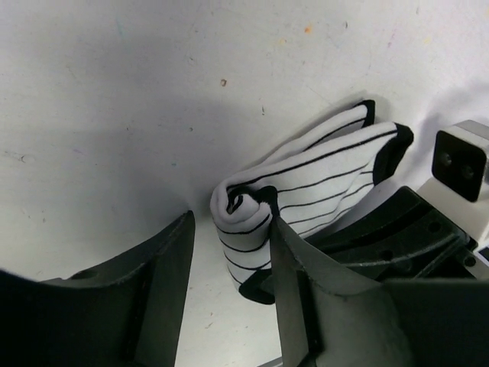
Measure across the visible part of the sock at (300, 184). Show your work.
Real span ≈ 12.4 cm
Opposite edges: (227, 263), (374, 106)
Span in pixels = sqrt((374 - 227)^2 + (263 - 106)^2) = 215 px
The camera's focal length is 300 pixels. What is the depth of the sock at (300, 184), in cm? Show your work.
Distance from the camera = focal length * real span / span in pixels = 300 * 12.4 / 215 = 17.3 cm
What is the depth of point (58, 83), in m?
0.092
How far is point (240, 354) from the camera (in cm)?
28.5
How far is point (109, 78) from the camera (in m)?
0.098
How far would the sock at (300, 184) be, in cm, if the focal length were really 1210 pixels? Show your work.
Distance from the camera = focal length * real span / span in pixels = 1210 * 12.4 / 215 = 69.8 cm
